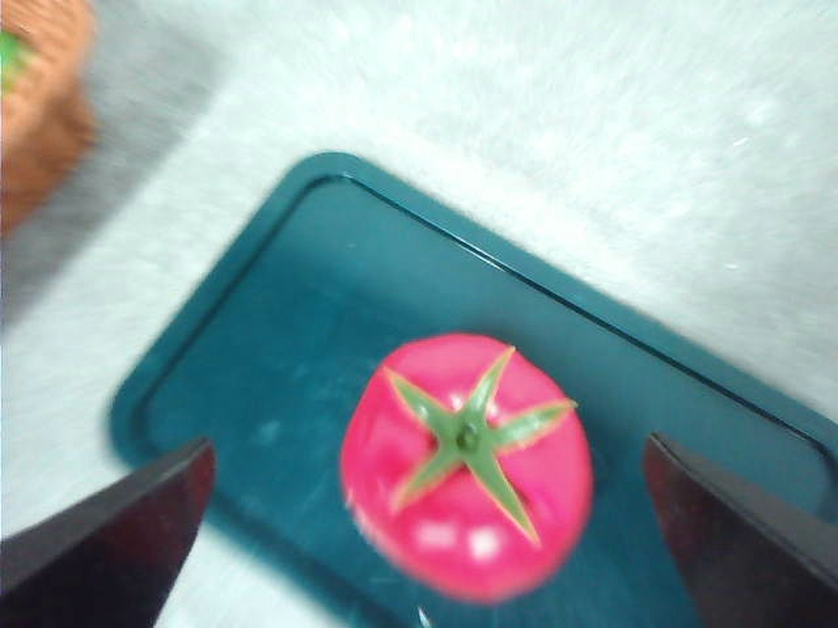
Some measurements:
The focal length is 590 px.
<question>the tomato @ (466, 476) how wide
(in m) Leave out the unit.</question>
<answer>0.075</answer>
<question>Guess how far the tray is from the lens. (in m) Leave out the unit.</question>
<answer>0.251</answer>
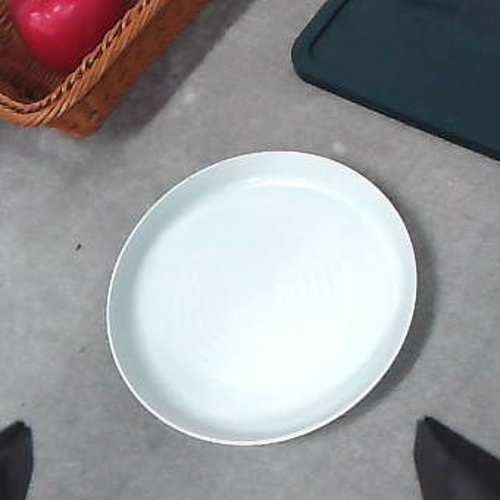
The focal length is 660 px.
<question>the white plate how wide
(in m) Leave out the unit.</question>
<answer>0.185</answer>
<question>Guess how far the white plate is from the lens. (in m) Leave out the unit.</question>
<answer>0.402</answer>
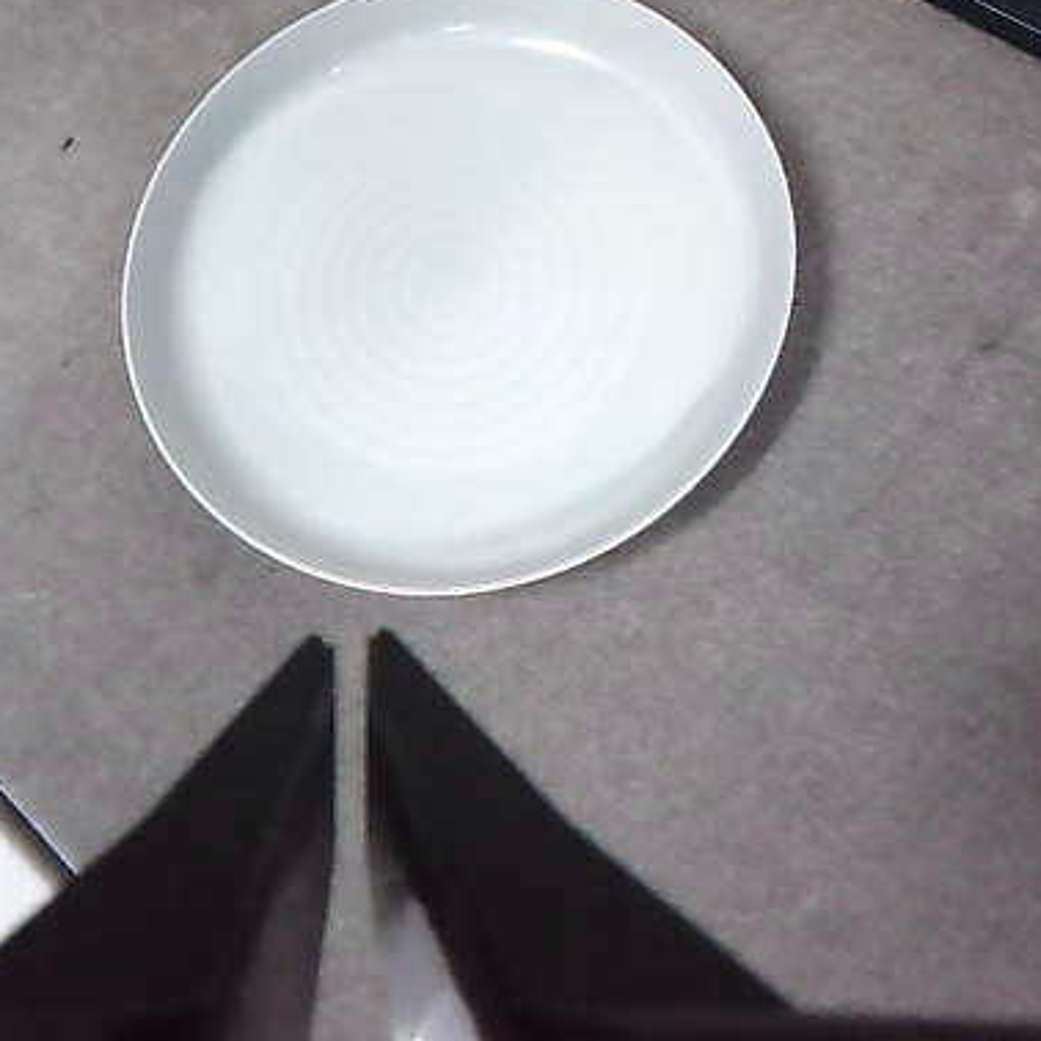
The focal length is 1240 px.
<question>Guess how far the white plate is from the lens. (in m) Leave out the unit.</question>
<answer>0.352</answer>
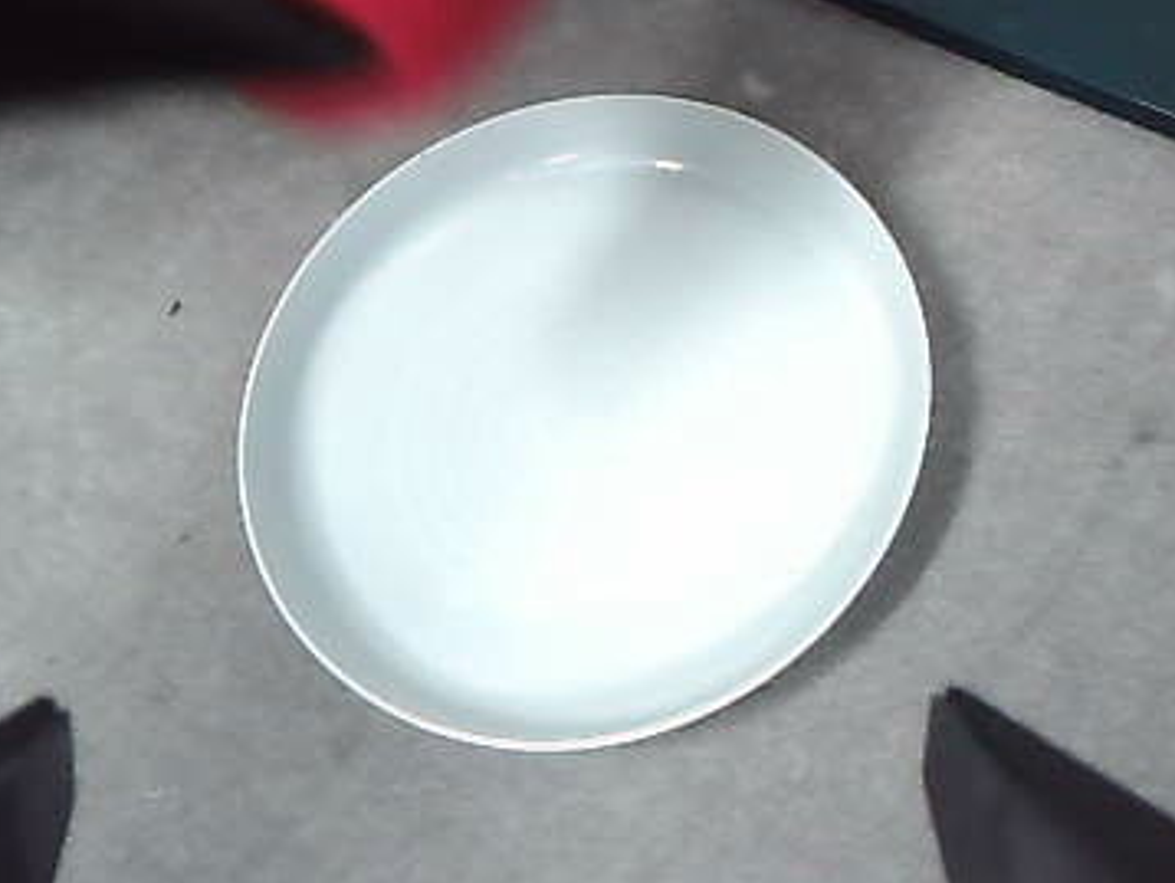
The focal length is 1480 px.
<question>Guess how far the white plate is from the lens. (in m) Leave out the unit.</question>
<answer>0.403</answer>
